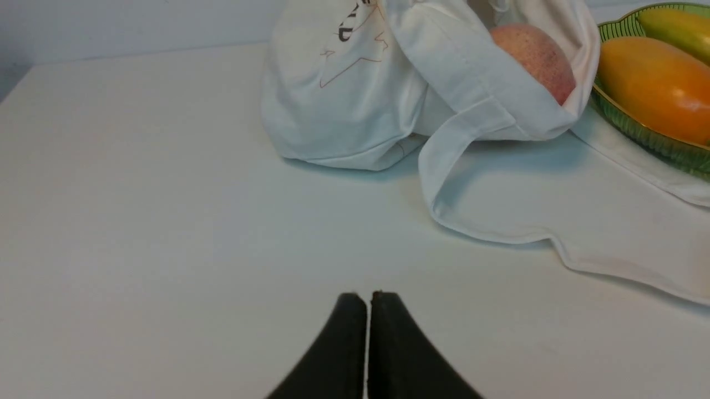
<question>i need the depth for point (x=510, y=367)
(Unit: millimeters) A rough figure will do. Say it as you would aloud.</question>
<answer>Two hundred forty-seven millimetres.</answer>
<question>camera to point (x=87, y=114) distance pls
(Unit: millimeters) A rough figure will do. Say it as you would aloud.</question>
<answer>Four hundred fifty-three millimetres.</answer>
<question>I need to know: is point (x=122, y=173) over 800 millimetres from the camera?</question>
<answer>No.</answer>
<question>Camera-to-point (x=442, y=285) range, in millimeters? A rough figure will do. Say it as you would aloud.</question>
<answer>Two hundred eighty-seven millimetres.</answer>
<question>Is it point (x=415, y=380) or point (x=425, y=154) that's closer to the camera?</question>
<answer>Point (x=415, y=380).</answer>
